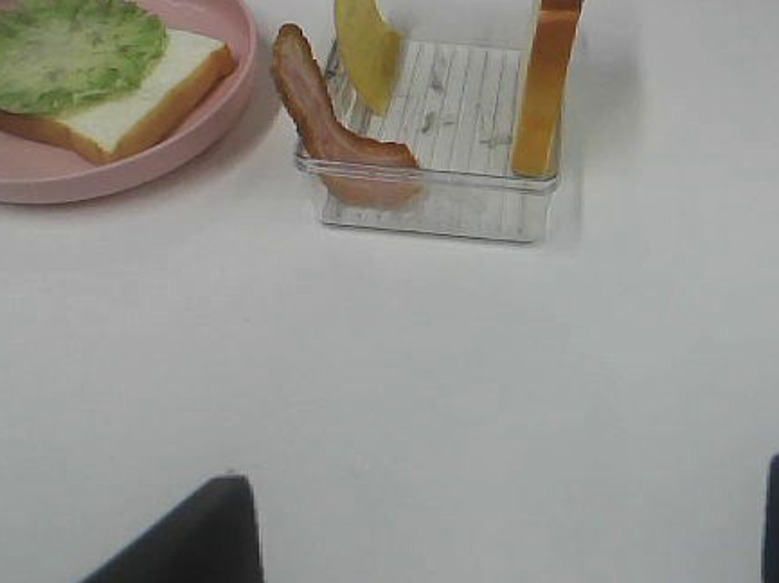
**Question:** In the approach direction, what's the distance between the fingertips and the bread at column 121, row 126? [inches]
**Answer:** The forward offset of the bread at column 121, row 126 from the gripper's fingertips along the approach axis is 15.1 in.

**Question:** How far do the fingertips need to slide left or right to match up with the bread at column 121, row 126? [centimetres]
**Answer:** The lateral shift required before the jaws line up with the bread at column 121, row 126 is 19.2 cm left.

